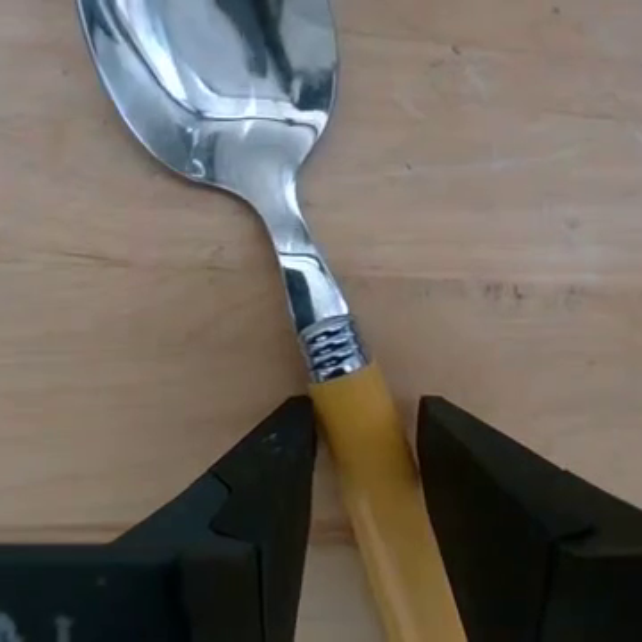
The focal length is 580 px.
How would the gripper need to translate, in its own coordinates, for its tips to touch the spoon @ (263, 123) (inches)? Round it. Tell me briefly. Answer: I'd say 1 in to the left, 2 in up and 0 in forward.
